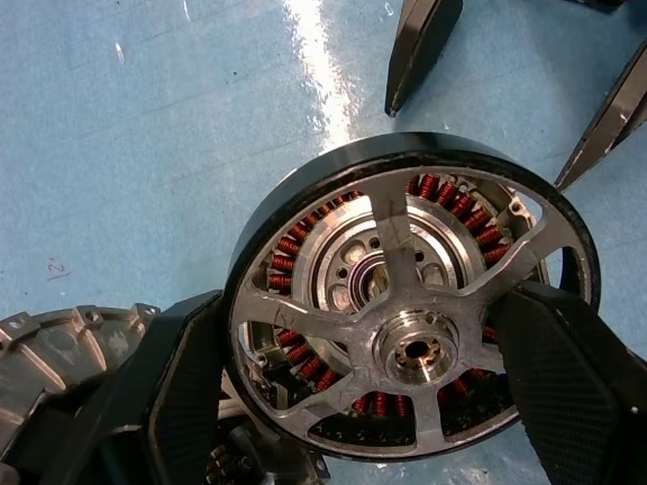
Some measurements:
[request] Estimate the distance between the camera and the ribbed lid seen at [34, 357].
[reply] 91 mm
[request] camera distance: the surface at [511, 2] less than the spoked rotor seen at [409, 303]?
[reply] no
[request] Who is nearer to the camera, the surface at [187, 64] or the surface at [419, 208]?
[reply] the surface at [419, 208]
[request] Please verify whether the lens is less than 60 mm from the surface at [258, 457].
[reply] no
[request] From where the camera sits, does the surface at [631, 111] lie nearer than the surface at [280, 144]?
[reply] yes
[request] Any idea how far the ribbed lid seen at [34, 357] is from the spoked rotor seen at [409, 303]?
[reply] 79 mm
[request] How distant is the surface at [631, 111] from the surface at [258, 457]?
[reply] 148 mm
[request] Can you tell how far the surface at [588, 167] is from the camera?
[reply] 150 mm
